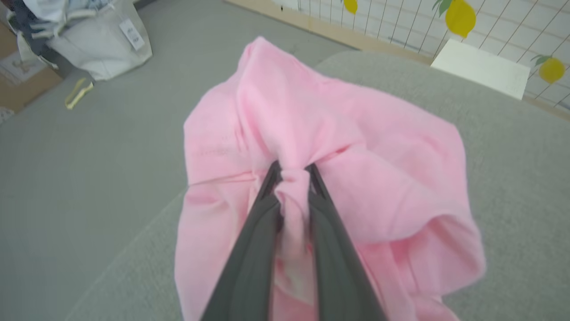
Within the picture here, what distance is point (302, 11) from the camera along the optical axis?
2.803ft

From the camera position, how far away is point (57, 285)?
0.500 metres

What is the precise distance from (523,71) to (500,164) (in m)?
0.590

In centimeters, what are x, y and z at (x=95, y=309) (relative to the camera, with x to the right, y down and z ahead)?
(-16.4, 13.8, 17.6)

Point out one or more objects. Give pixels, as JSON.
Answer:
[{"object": "pink garment", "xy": [356, 151]}, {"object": "cardboard box", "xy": [22, 85]}]

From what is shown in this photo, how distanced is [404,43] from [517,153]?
639 mm

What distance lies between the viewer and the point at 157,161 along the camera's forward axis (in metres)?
0.645

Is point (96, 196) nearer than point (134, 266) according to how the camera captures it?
No

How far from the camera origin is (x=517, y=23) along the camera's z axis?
473 mm

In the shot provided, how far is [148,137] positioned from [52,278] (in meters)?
0.441

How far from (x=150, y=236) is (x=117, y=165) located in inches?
23.46

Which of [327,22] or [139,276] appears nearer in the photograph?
[139,276]

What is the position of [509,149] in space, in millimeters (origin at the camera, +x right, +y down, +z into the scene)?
(201, -1, 184)

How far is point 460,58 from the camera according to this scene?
1.911 ft

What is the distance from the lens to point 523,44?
49.0cm

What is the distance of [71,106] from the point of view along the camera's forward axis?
2.643 ft

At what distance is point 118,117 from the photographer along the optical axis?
75.6cm

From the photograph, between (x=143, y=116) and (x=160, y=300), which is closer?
(x=160, y=300)
